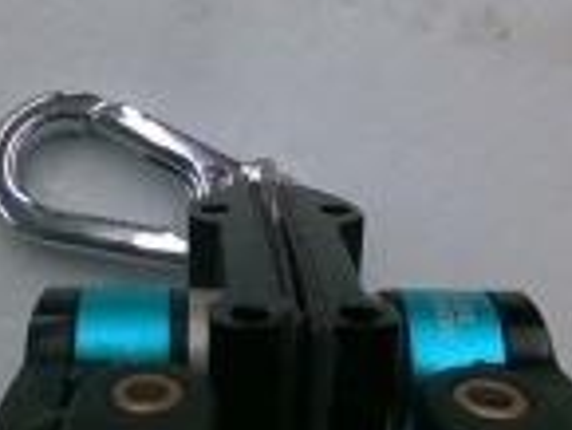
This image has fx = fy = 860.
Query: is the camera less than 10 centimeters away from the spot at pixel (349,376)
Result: Yes.
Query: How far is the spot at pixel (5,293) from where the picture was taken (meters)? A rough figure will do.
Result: 0.12 meters.
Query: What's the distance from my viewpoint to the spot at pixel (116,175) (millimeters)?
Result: 127 millimeters.
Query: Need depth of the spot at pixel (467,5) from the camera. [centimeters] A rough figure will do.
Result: 14 centimeters.
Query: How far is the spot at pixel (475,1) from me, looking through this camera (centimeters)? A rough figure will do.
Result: 14 centimeters.
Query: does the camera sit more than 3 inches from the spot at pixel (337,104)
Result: Yes.
